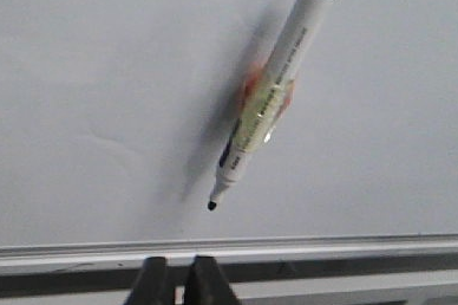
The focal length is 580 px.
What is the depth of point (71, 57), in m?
0.25
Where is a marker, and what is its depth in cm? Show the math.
Position in the image: (261, 109)
Endpoints: (256, 84), (285, 98)
Size in the image = sqrt((285 - 256)**2 + (98 - 84)**2) = 32 px
True size ~ 1.5 cm
Distance from the camera = focal length * true size / size in the image = 580 * 1.5 / 32 = 27.2 cm
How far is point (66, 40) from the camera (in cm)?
24.7
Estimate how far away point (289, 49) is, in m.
0.26
